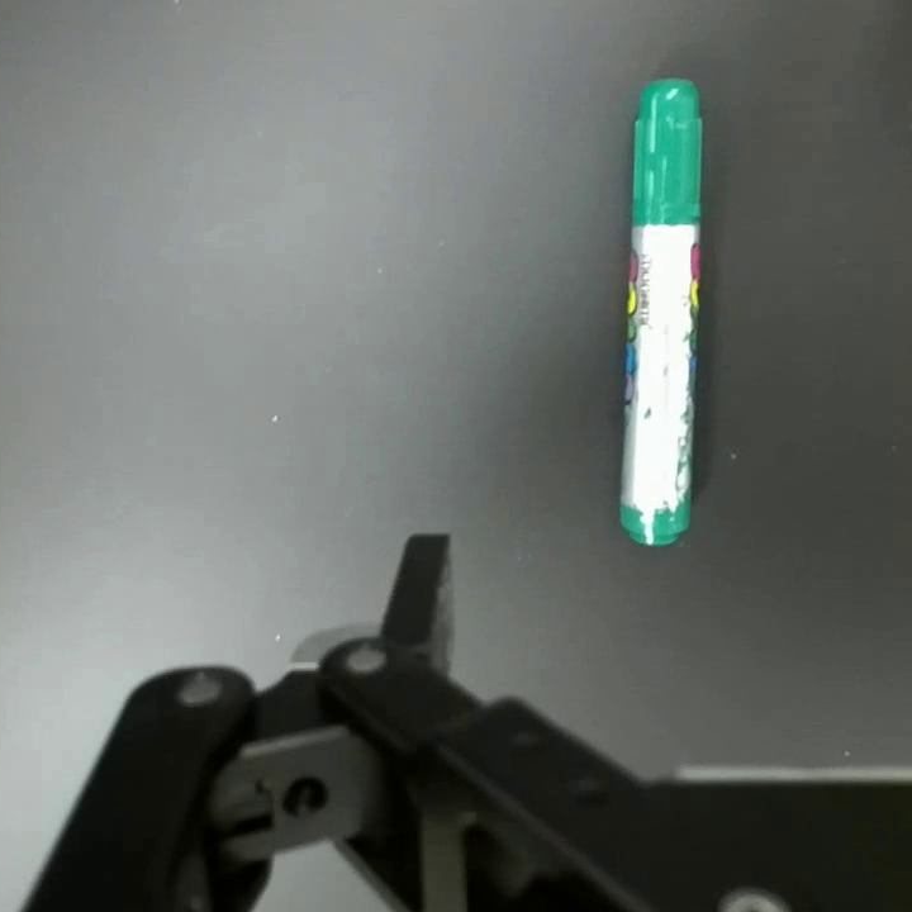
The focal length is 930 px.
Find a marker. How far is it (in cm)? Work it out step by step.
Pixel: (661, 355)
Endpoints: (654, 546), (672, 80)
Apparent size = sqrt((672 - 654)**2 + (546 - 80)**2) = 466 px
Real size ~ 11.9 cm
Depth = focal length * real size / apparent size = 930 * 11.9 / 466 = 23.7 cm
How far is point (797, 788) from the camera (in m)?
0.10
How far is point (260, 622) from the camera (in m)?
0.28
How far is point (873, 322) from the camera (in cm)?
25.5
